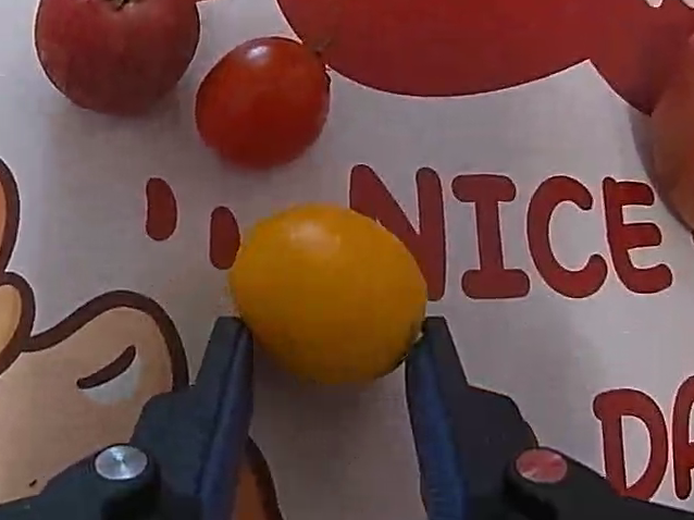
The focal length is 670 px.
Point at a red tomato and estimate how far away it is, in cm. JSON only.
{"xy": [261, 100], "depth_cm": 13.0}
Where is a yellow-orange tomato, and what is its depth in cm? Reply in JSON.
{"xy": [329, 292], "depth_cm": 10.8}
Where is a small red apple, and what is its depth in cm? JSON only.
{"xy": [113, 35], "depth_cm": 12.3}
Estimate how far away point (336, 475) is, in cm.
12.5
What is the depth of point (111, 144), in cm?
14.2
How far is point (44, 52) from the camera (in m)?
0.125
